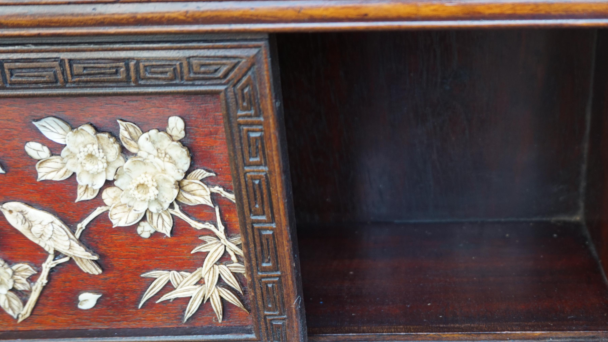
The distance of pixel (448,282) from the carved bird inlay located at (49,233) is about 18.2 cm.
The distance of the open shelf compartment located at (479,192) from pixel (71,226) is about 22.0 cm.
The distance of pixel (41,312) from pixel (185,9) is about 14.8 cm.
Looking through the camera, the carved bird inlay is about 36.9 cm away.
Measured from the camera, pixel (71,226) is 36.9 cm away.
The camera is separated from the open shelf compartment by 50.4 cm.
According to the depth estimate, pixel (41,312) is 38.4 cm from the camera.
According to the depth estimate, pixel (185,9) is 32.8 cm from the camera.
